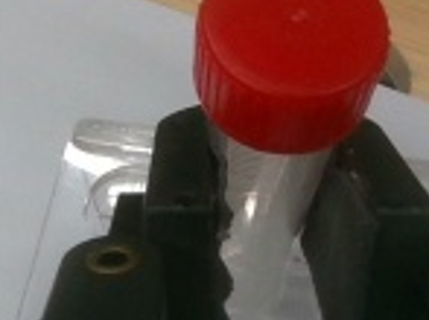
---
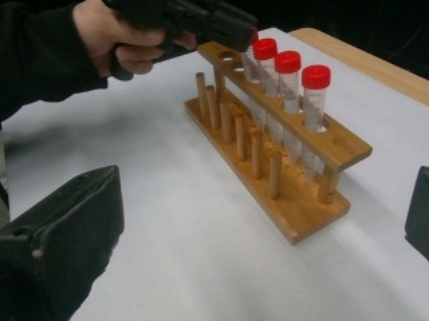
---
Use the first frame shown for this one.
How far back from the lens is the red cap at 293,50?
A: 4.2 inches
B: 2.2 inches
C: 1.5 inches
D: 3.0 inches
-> B
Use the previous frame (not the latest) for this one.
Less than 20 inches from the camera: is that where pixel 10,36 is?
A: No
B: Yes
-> B
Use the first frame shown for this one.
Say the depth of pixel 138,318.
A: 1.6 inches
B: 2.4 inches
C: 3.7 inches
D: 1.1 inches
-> B
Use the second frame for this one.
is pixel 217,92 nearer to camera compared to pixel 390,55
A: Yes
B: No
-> A
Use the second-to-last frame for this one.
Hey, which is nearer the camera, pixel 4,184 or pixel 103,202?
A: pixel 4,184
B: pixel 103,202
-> B
